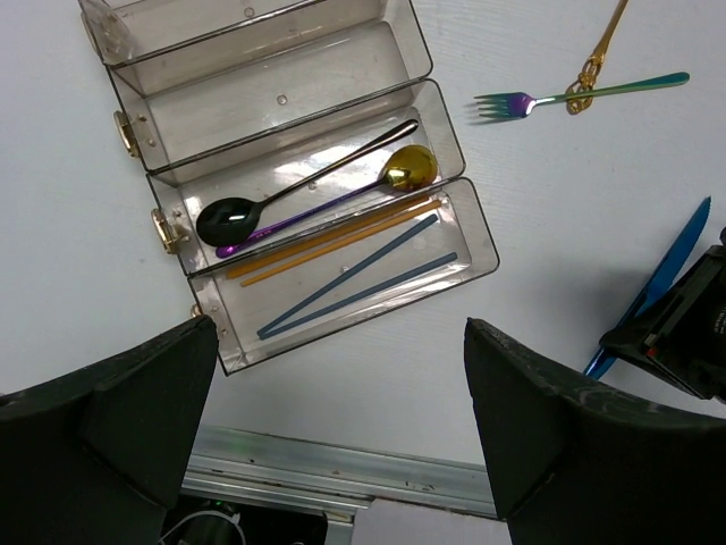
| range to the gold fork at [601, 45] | 403mm |
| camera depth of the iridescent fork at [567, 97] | 401mm |
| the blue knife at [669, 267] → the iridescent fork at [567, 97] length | 188mm |
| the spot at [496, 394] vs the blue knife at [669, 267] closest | The spot at [496, 394] |
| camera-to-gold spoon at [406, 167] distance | 383mm |
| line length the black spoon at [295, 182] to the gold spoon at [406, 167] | 97mm |
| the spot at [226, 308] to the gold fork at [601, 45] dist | 415mm |
